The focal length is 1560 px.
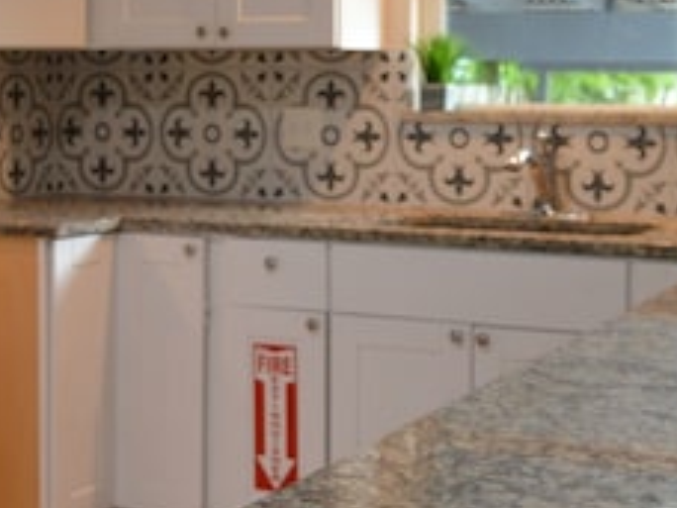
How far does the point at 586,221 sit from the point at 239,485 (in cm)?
115

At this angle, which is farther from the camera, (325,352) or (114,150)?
(114,150)

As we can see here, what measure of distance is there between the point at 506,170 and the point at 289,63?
0.74 meters

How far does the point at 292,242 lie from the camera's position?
13.2 feet

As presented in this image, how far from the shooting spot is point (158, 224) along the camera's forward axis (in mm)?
4179

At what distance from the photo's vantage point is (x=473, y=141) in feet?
14.5

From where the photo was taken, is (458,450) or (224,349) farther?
(224,349)

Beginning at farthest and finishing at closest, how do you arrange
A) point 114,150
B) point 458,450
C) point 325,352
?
point 114,150
point 325,352
point 458,450

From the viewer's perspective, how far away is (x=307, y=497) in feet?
4.98

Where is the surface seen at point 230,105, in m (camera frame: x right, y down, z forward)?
(-0.33, -0.45, 4.73)

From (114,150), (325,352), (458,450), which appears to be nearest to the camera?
(458,450)

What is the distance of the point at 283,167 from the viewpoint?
468 centimetres

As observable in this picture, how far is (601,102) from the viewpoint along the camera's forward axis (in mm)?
4335

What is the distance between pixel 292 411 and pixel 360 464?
2471mm

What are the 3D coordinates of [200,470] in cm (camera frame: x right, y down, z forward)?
(-37, 57, 419)

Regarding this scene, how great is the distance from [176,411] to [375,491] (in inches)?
107

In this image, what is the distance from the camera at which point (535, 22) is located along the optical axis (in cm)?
444

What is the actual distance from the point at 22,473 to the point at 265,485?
0.63 meters

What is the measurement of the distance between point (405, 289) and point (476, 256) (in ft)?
0.69

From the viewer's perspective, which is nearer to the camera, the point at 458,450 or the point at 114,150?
the point at 458,450

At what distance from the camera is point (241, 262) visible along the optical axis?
4102 mm

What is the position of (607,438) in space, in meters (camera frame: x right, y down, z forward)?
(0.29, 0.20, 1.72)

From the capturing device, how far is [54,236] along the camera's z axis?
398cm
